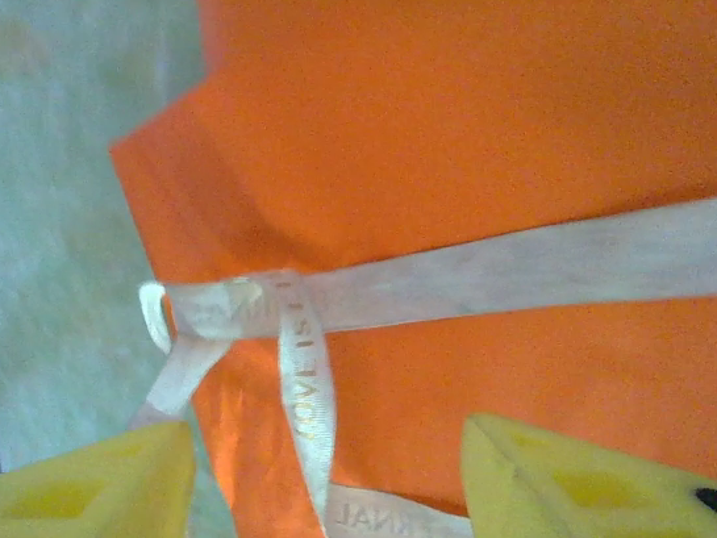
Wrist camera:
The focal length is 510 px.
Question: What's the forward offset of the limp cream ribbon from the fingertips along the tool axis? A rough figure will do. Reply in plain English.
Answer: Looks like 6 centimetres.

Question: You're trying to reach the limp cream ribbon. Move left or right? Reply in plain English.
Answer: Looks like right.

